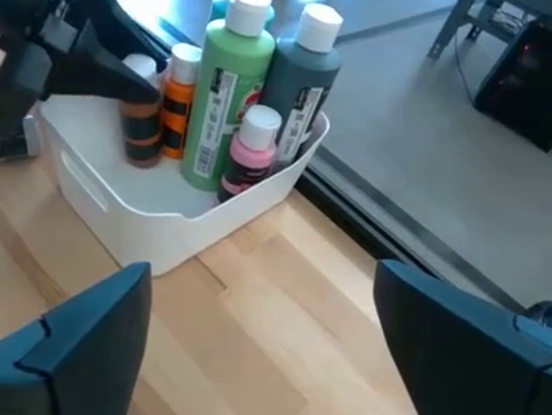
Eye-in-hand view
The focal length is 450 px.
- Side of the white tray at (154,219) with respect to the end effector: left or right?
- Left
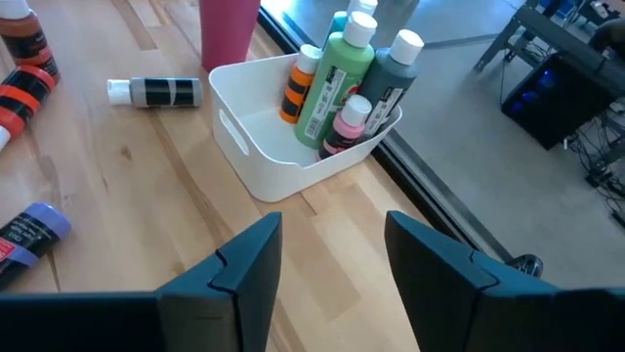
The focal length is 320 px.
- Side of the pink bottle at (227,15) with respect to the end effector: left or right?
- Left
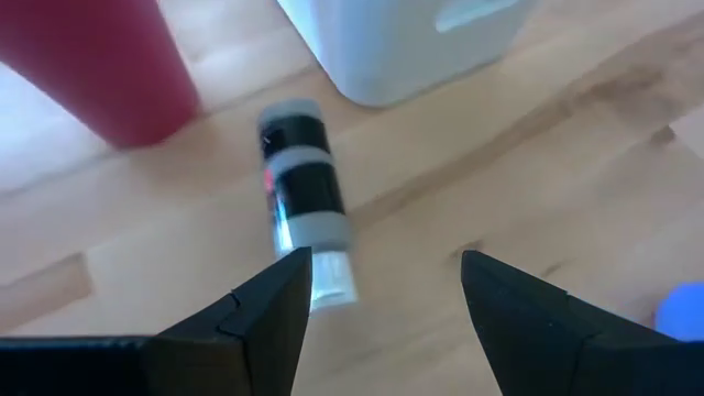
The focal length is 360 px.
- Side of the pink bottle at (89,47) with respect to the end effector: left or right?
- Left
